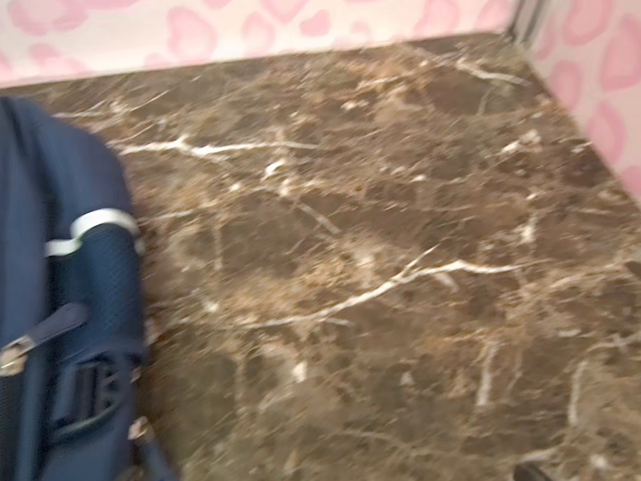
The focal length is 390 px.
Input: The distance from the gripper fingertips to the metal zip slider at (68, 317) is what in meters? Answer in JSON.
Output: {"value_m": 0.184}
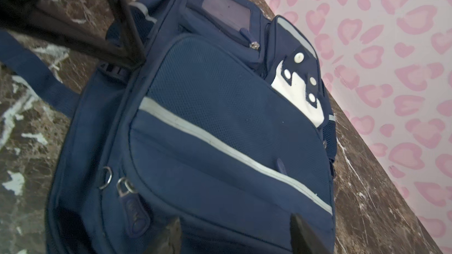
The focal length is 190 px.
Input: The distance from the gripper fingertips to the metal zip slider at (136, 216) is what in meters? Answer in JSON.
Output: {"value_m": 0.065}
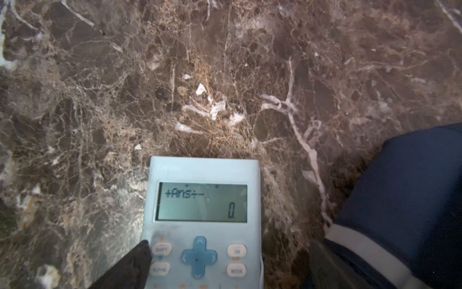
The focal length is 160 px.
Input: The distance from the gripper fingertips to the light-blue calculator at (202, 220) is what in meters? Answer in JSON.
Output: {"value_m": 0.019}
